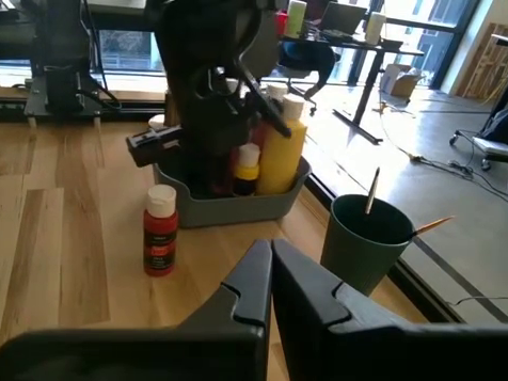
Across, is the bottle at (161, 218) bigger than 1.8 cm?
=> yes
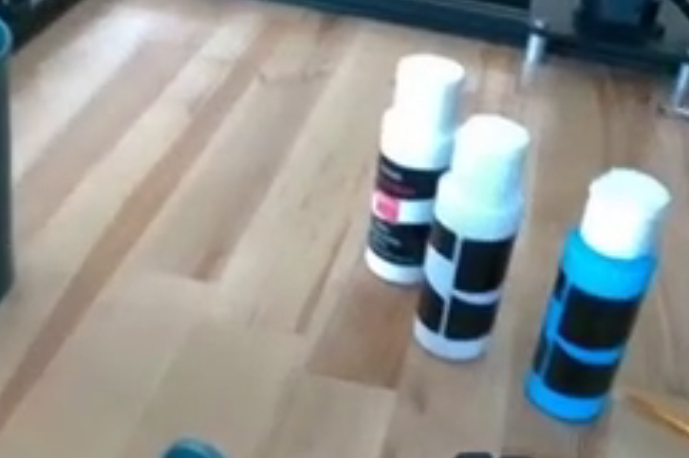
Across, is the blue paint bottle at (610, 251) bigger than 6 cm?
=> no
